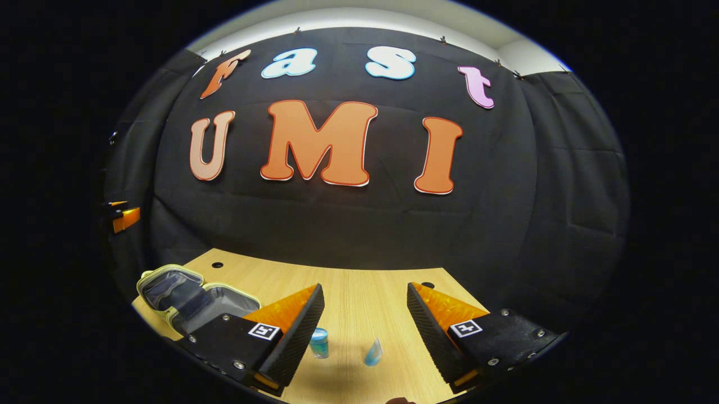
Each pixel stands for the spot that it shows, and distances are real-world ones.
how far is it the spot at (367, 122) to the spot at (447, 246)
Round it.
64 centimeters.
Depth-wise, the spot at (447, 246) or the spot at (314, 137): which comes first?
The spot at (314, 137).
How far does the spot at (429, 217) lie from the point of view of this shot? Round it.
65 centimeters.
